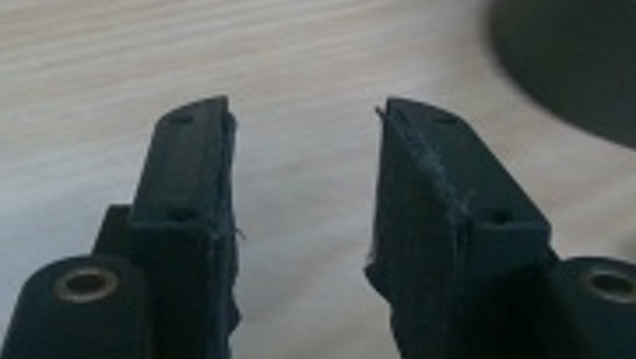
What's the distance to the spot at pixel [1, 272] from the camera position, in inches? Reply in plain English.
The distance between the lens and the spot at pixel [1, 272] is 5.6in.

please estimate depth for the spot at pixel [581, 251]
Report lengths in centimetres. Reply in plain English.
Looking through the camera, the spot at pixel [581, 251] is about 16.1cm away.

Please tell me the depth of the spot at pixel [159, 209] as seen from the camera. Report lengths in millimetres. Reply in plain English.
In camera coordinates, the spot at pixel [159, 209] has a depth of 76mm.

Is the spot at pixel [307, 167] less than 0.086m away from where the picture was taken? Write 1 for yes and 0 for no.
0

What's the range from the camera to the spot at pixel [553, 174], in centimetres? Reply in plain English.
The spot at pixel [553, 174] lies at roughly 16.8cm from the camera.

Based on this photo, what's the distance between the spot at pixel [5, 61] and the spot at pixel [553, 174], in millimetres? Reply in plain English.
A string stretched from the spot at pixel [5, 61] to the spot at pixel [553, 174] would measure 123mm.

